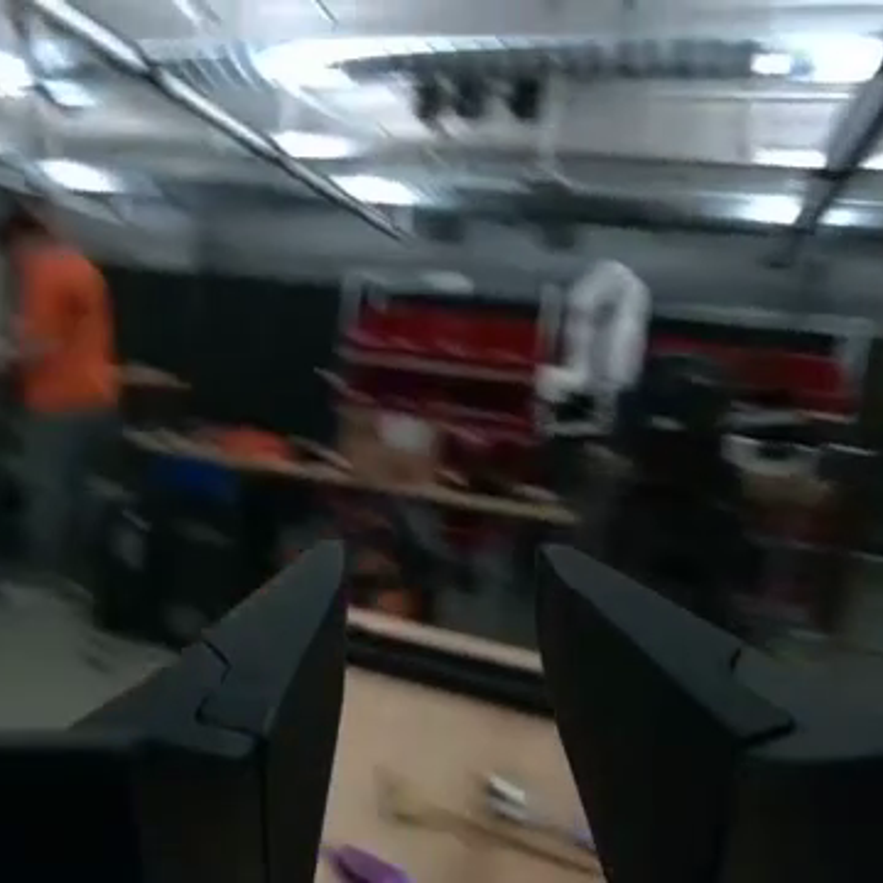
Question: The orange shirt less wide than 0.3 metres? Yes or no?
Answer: no

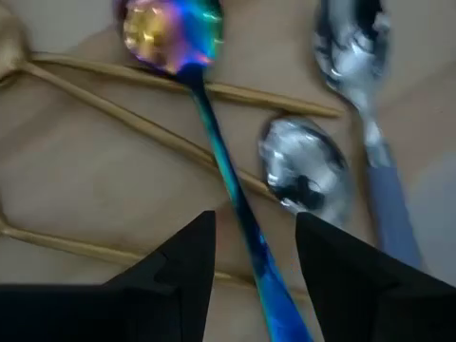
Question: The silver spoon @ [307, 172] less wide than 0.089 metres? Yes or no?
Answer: yes

